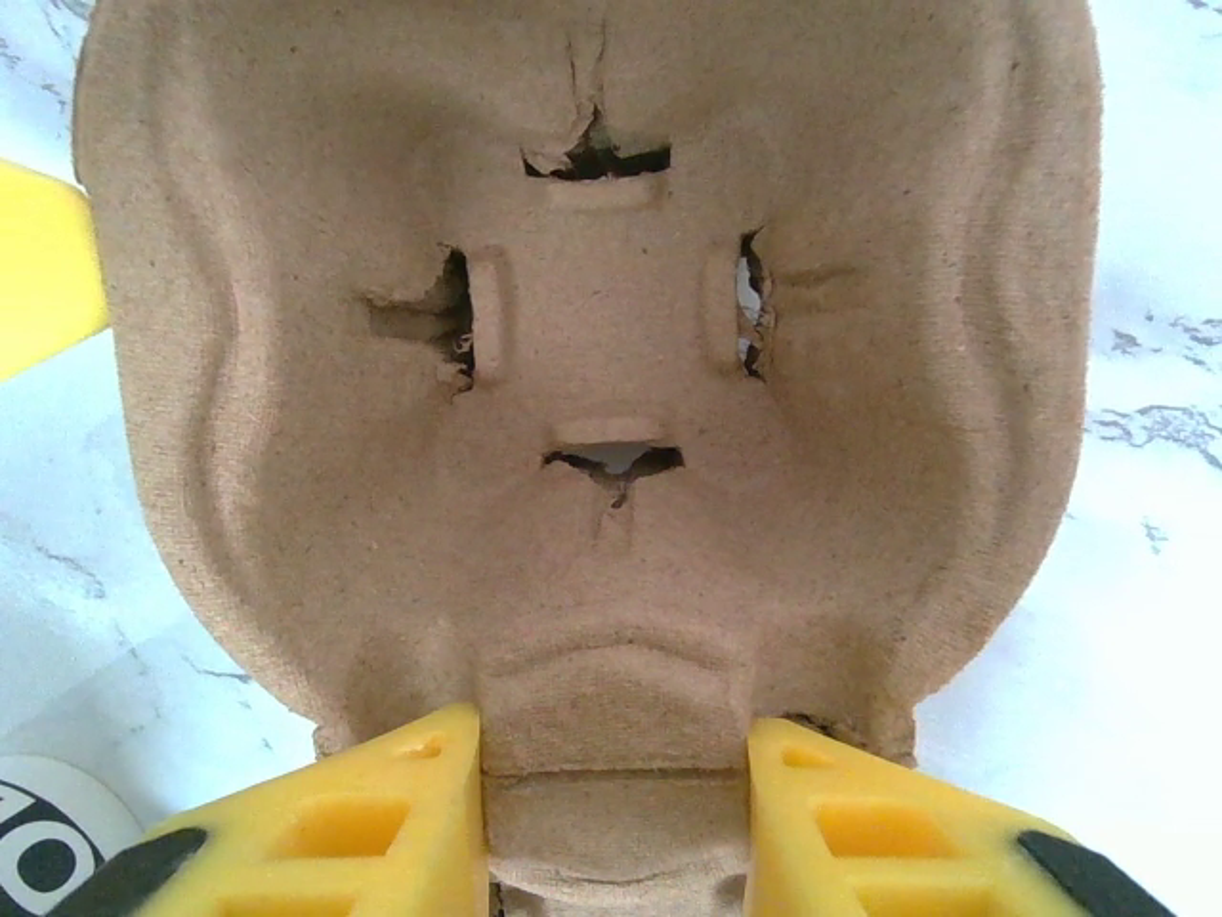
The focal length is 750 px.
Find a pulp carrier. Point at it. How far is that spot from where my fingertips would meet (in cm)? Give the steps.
Where the fingertips would meet: at (615, 754), depth ≈ 9.3 cm
Pulp carrier: at (611, 325), depth ≈ 12.1 cm
Ahead = object depth - fingertip depth = 12.1 - 9.3 = 2.8 cm
Right of the fingertips ≈ 0.0 cm
Down from the fingertips ≈ -5.8 cm
Straight-line distance = √(ahead² + right² + down²) = √(2.8² + 0.0² + (-5.8)²) = 6.4 cm
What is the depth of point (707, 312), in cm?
12.0
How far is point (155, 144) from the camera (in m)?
0.078
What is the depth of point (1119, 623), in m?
0.140
